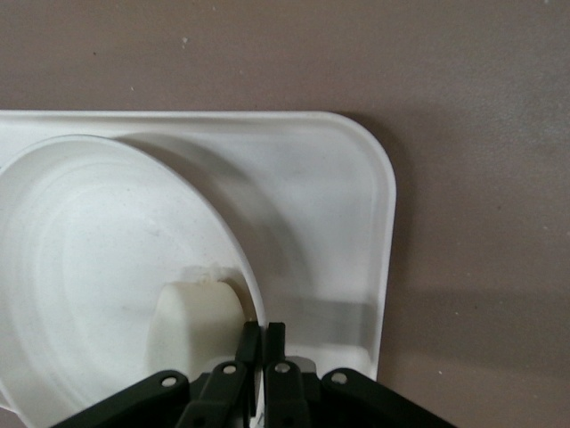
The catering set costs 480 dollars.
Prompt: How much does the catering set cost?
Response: The catering set costs 480 dollars.

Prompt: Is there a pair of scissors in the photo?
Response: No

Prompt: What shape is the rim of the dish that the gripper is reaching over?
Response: The rim of the dish is round.

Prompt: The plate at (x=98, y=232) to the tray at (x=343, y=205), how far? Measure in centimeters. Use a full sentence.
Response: As the crow flies, the plate at (x=98, y=232) to the tray at (x=343, y=205) is 14.9 cm.

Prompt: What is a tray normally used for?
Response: Carrying or serving things

